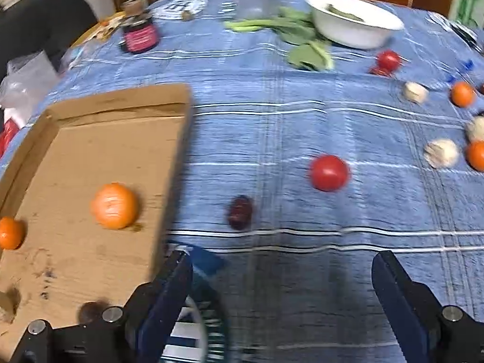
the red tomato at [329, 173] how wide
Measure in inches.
1.4 in
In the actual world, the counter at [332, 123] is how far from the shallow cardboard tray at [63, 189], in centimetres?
28.4 cm
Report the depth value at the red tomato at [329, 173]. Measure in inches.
8.9 in
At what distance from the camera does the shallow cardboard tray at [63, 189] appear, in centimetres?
22.9 cm
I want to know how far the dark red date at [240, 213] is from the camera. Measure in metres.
0.210 m
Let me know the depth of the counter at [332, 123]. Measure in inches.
11.3 in
